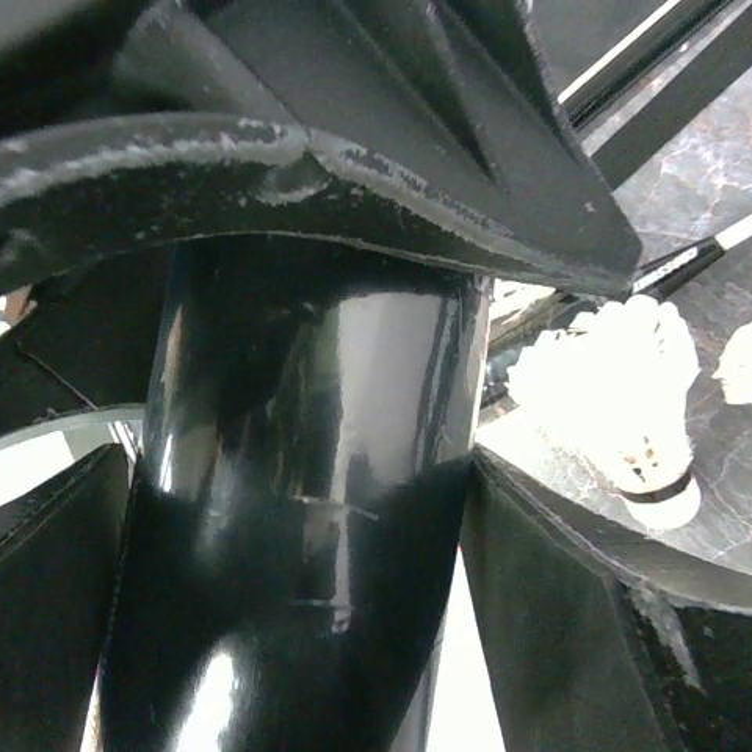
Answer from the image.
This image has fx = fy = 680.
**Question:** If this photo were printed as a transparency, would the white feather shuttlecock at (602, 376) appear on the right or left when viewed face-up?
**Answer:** right

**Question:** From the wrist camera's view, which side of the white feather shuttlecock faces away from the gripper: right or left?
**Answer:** right

